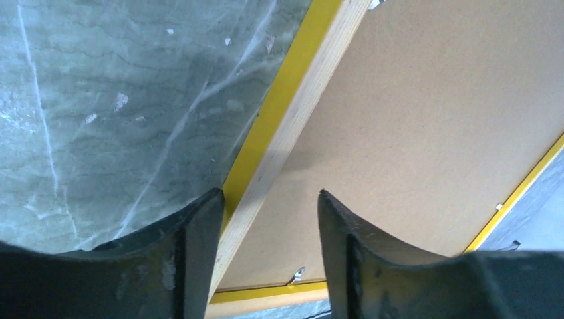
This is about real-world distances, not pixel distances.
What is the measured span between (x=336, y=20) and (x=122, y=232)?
0.469ft

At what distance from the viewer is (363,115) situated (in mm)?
175

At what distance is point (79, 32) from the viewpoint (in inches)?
3.76

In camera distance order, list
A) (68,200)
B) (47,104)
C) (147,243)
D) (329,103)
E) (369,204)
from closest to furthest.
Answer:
1. (147,243)
2. (47,104)
3. (68,200)
4. (329,103)
5. (369,204)

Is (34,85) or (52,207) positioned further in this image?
(52,207)

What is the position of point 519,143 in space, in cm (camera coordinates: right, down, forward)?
(27.1, -2.0, 32.2)

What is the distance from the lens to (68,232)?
129mm

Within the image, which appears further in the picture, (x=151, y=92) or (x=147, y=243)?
(x=151, y=92)

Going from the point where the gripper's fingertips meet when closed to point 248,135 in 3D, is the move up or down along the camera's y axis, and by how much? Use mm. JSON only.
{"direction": "up", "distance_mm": 31}

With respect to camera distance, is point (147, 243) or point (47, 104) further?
point (47, 104)

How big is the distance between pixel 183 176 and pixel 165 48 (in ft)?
0.199

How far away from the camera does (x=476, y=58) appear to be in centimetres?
20.0

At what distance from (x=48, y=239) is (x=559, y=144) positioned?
1.797 feet

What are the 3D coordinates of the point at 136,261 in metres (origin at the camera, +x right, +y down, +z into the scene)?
(-0.031, 0.021, 0.060)

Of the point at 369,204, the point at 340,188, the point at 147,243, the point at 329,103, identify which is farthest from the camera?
the point at 369,204

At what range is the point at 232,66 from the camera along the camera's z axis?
0.417ft

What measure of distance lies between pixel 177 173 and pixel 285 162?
0.194 feet

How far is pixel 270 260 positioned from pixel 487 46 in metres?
0.216

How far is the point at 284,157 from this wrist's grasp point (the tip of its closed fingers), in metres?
0.021

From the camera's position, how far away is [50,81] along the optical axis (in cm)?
9.8

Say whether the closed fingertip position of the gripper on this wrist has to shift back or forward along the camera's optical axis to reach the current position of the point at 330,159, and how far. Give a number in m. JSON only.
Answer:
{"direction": "forward", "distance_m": 0.032}

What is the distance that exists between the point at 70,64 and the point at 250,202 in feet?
0.317

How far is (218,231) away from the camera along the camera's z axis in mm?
135

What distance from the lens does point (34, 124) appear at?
0.103 metres

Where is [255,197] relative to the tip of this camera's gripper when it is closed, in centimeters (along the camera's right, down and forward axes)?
(-0.8, 0.2, 0.5)

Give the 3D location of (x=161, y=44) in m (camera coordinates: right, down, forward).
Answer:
(-0.046, -0.045, 0.109)

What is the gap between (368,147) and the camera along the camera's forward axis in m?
0.193
